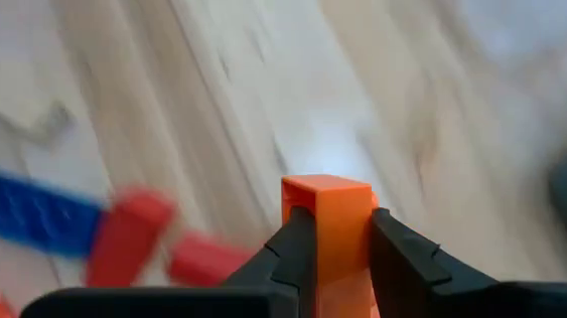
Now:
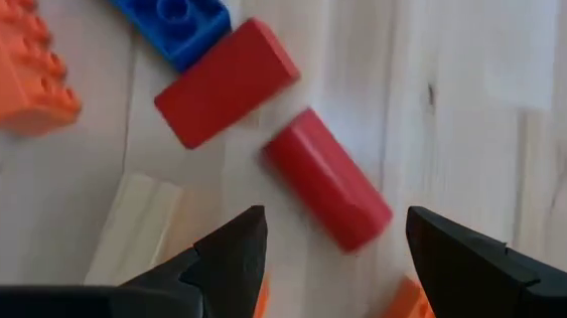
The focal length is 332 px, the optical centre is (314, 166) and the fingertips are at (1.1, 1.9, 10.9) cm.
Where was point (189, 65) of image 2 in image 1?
[90, 247]
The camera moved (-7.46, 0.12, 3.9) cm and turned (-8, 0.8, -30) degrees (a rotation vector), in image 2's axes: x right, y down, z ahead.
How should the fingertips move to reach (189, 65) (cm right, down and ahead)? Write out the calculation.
Match in image 1: (90, 247)
Lens distortion: small
With the camera's turn undone = (90, 247) rotated by (8, -0.8, 30) degrees = (84, 78)
Shift in x = 84 - 189 = -105 px
Pixels from centre = 84 - 314 = -230 px
Depth = (focal length * move right - pixels from centre * move ahead) / shift = (332 * (-7.46) - (-230) * 3.9) / (-105) = (-2476.72 - (-897)) / (-105) = -1579.72 / (-105) = 15.0 cm
Right of the camera = (x - centre x) * depth / focal length = (189 - 314) * 15.0 / 332 = -5.6 cm
Down from the camera = (y - centre y) * depth / focal length = (65 - 166) * 15.0 / 332 = -4.6 cm
Offset = (right, down, depth) - fingertips = (-5.6, -4.6, 15.0) - (1.1, 1.9, 10.9) = (-6.7, -6.5, 4.1) cm
Between the fingers? no
